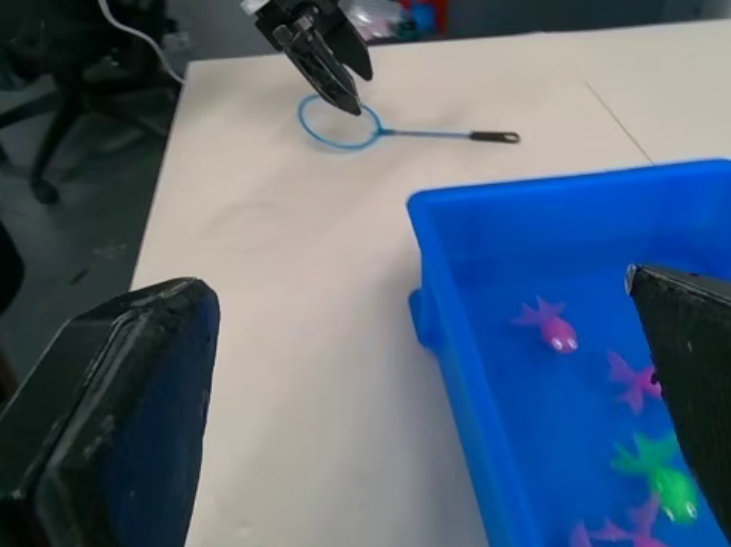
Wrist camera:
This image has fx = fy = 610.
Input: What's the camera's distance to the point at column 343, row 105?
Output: 0.453 m
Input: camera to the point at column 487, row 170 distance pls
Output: 0.454 m
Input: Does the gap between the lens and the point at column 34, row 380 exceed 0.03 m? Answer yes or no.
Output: yes
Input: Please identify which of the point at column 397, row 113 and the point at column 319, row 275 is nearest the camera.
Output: the point at column 319, row 275
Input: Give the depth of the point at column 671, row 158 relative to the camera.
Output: 0.468 m
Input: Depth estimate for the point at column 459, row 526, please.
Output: 0.260 m
